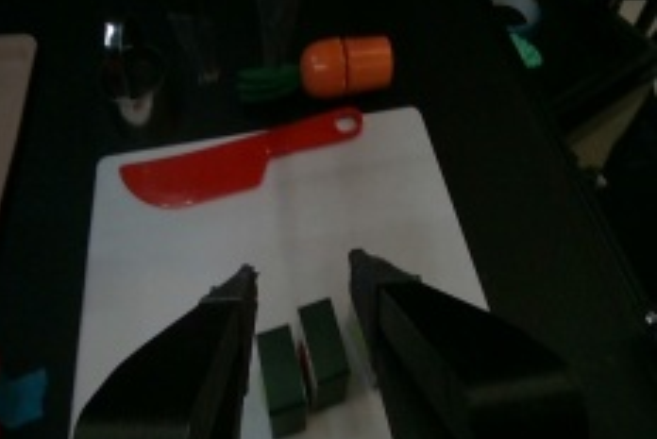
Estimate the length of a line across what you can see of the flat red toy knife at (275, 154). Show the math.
Real size ≈ 17.3 cm
Edges: (133, 191), (358, 134)
Size in the image = √((358 - 133)² + (191 - 134)²) = 232 px
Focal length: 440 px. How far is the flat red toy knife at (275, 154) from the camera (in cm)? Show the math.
Distance = focal length · real size / size in the image = 440 · 17.3 / 232 = 32.8 cm
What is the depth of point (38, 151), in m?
0.347
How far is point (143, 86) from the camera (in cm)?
33.3
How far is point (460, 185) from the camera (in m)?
0.321
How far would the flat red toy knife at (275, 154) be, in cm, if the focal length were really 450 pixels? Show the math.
Distance = focal length · real size / size in the image = 450 · 17.3 / 232 = 33.6 cm
